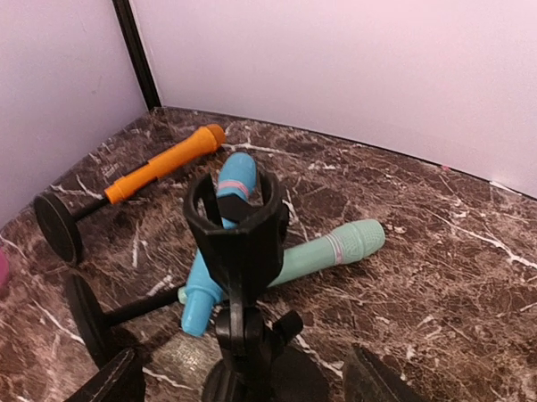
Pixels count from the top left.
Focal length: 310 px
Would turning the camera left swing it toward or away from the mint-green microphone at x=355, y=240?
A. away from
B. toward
A. away from
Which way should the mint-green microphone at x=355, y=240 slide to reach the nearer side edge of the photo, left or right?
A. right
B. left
A. right
